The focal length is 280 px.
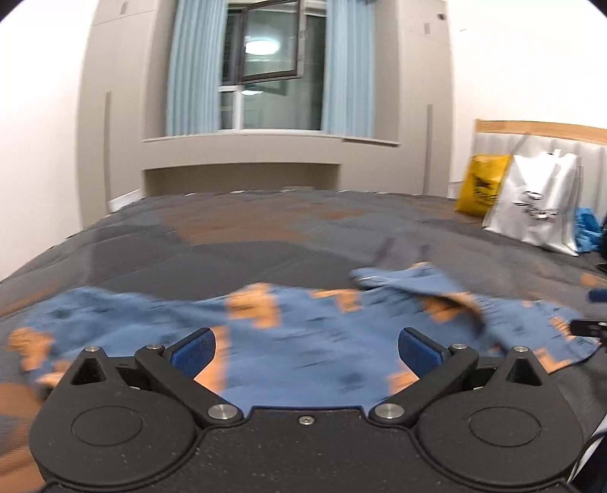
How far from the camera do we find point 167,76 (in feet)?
5.758

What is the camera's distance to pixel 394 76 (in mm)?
1817

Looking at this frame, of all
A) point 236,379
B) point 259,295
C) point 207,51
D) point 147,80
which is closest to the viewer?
point 236,379

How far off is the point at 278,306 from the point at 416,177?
210.3 cm

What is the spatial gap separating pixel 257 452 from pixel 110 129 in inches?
82.84

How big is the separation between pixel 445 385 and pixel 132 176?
6.599ft

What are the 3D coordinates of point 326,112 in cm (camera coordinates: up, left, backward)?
(126.3, -13.5, -213.0)

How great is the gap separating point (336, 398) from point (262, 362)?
0.067 meters

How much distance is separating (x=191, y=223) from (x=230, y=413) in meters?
0.724

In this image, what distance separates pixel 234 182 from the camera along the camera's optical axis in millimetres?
2080

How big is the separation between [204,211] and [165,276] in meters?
0.527

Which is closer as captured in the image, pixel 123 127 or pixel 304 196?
pixel 304 196

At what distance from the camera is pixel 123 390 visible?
60mm

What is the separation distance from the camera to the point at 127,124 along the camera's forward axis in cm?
141.9

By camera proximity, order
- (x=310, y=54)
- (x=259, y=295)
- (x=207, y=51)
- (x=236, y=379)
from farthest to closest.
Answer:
(x=310, y=54) → (x=207, y=51) → (x=259, y=295) → (x=236, y=379)

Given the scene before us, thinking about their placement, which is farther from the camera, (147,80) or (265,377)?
(147,80)

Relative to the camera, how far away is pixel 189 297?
329 millimetres

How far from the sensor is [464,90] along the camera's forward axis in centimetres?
174.2

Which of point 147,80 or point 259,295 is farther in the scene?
point 147,80

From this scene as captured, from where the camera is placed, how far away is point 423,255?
0.525 meters

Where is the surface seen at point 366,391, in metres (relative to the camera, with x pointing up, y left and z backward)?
(-0.092, -0.040, -0.188)

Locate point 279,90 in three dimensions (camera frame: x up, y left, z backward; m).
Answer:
(1.687, 0.295, -2.377)

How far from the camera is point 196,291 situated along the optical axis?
1.139 ft
